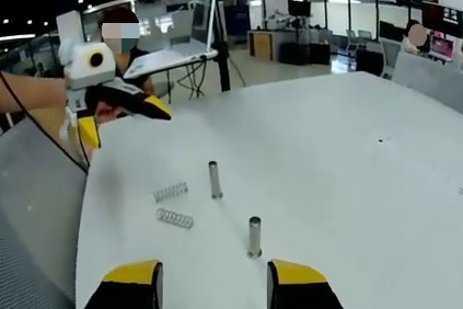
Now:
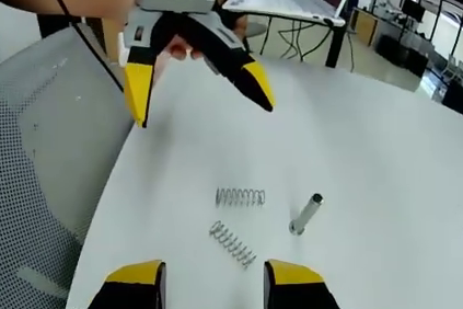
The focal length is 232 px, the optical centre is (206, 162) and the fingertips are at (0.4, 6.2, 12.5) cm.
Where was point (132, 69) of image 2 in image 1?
[83, 121]
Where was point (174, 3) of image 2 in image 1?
[92, 79]
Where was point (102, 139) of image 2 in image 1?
[65, 202]
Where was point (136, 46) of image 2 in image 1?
[79, 110]
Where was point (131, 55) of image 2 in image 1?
[78, 115]
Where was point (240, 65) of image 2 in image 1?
[142, 101]
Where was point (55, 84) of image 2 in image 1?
[23, 165]
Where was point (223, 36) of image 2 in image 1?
[127, 89]
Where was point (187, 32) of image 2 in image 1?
[105, 96]
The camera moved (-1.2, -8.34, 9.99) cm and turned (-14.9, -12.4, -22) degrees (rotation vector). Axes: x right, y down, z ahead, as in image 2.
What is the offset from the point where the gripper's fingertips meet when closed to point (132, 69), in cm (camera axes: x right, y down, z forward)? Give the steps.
In image 1: (83, 121)
Lens distortion: too large to triangulate
Estimated depth ≈ 16.6 cm
Right of the camera ≈ -5.8 cm
Down from the camera ≈ -7.3 cm
Offset = (right, down, depth) − fingertips = (-5.8, -7.3, 16.6) − (0.4, 6.2, 12.5) = (-6.2, -13.5, 4.1) cm
Between the fingers? no
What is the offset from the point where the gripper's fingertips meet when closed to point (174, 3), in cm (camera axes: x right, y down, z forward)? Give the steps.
In image 1: (92, 79)
Lens distortion: too large to triangulate
Estimated depth ≈ 17.4 cm
Right of the camera ≈ -2.9 cm
Down from the camera ≈ -14.4 cm
Offset = (right, down, depth) − fingertips = (-2.9, -14.4, 17.4) − (0.4, 6.2, 12.5) = (-3.3, -20.6, 4.9) cm
Between the fingers? no
